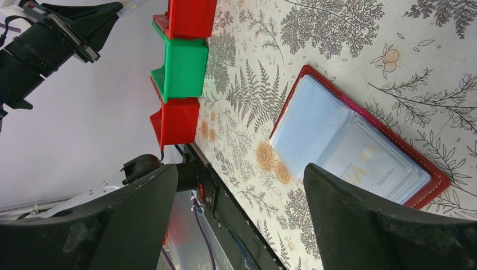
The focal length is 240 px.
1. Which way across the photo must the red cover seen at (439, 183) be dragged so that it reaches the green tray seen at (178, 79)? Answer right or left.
left
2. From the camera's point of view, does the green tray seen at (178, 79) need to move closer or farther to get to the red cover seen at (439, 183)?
closer
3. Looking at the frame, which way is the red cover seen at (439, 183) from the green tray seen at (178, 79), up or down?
down
